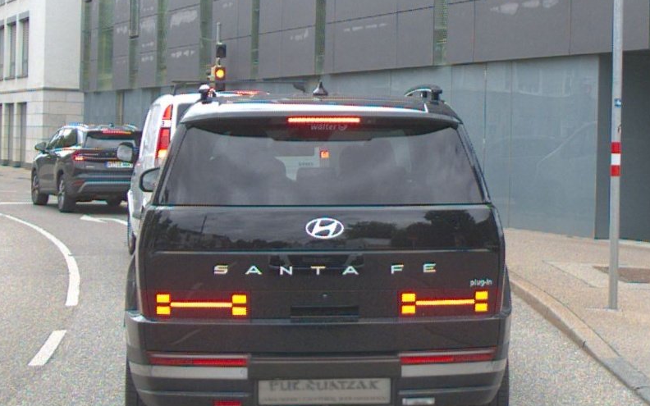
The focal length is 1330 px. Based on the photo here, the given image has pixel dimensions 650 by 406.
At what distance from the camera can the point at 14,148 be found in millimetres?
62503

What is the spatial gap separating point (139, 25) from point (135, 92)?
2.30 meters

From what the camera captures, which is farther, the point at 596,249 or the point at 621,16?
the point at 621,16

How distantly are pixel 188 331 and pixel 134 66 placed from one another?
127ft

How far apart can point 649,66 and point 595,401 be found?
549 inches

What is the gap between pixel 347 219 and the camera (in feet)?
18.4

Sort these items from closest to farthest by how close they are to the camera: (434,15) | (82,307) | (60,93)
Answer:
(82,307), (434,15), (60,93)

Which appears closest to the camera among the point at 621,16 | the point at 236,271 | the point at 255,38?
the point at 236,271

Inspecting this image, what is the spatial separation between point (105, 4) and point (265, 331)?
42808mm

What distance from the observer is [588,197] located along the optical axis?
20764mm

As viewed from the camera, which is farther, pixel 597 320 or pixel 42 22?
pixel 42 22

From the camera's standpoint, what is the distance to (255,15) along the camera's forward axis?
33559 mm

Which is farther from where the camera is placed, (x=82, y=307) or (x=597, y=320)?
(x=82, y=307)

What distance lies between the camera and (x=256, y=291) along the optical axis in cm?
584

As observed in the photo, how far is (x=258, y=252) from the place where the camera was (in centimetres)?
595

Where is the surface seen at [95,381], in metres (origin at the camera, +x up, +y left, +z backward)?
(-1.08, 1.45, -8.52)

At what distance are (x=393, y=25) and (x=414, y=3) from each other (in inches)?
35.8

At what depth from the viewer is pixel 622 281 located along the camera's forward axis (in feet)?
42.7

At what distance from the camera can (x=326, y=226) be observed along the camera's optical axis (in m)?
5.70

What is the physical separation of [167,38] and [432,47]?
17105mm

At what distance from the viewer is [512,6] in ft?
74.0

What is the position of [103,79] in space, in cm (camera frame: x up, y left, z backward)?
(419, 781, -4712)

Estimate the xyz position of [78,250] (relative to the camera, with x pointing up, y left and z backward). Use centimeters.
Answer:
(-60, 324, -1761)
